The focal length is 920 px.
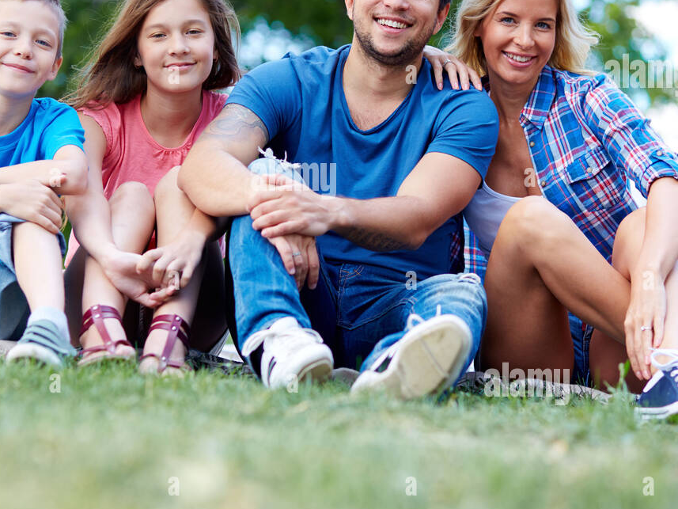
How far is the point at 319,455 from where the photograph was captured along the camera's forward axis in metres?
1.85

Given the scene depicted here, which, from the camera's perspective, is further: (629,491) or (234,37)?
(234,37)

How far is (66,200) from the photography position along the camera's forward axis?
3.16 m

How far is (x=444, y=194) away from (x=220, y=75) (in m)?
1.28

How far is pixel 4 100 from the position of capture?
3.33m

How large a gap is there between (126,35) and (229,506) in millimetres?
2434

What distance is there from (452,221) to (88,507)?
2.18m

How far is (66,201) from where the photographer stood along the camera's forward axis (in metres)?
3.17

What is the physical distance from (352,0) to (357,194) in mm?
805

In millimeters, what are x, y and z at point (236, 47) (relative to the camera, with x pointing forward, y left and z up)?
(3880, 440, 888)

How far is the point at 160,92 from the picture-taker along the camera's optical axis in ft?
11.8

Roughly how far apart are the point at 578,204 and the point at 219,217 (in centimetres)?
133

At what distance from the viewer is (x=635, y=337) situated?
2891 millimetres

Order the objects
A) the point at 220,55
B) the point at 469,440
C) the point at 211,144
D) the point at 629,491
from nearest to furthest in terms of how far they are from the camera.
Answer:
the point at 629,491 → the point at 469,440 → the point at 211,144 → the point at 220,55

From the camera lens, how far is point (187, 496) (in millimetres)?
1629

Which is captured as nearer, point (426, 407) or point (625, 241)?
point (426, 407)

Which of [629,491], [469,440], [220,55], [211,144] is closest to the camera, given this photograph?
[629,491]

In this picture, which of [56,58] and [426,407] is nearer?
[426,407]

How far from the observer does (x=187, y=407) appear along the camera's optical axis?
2.27m

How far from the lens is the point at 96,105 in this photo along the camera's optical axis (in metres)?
3.59

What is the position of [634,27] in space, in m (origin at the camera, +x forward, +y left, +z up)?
(12.79, -4.09, 3.15)

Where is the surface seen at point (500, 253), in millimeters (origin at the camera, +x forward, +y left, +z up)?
(3106, -539, 4)

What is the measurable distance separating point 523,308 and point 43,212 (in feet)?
5.37
